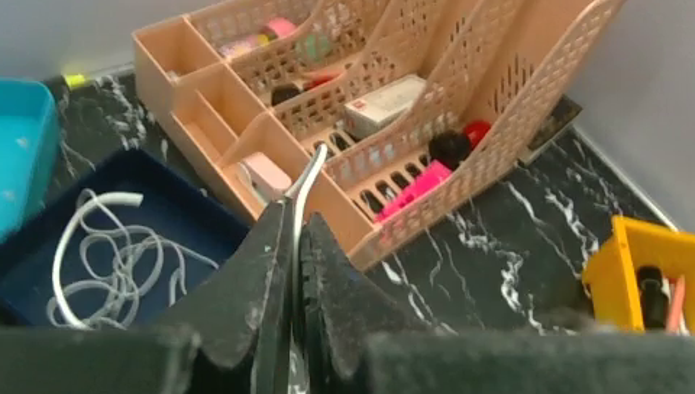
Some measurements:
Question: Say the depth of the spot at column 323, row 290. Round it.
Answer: 0.09 m

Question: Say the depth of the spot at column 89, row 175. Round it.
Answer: 0.58 m

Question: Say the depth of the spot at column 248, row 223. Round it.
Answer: 0.63 m

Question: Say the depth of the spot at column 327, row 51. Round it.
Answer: 0.74 m

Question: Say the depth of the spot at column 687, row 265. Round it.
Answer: 0.69 m

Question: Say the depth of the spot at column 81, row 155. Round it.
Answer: 0.65 m

